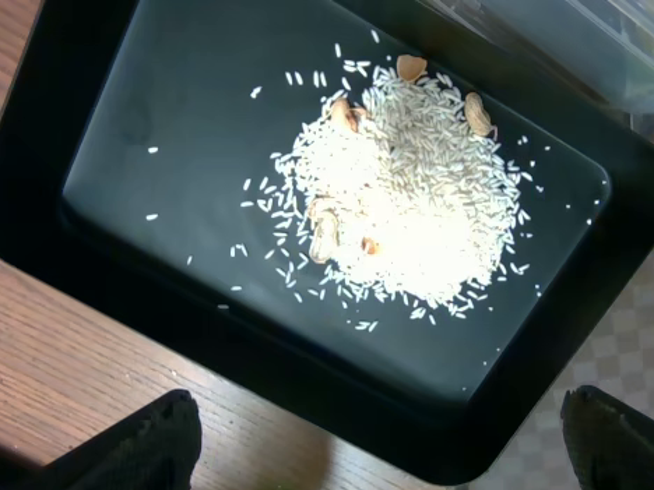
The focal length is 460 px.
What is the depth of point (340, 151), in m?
0.224
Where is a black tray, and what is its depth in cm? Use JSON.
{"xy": [422, 390], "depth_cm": 25.6}
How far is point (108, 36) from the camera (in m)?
0.213
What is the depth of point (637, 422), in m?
0.075
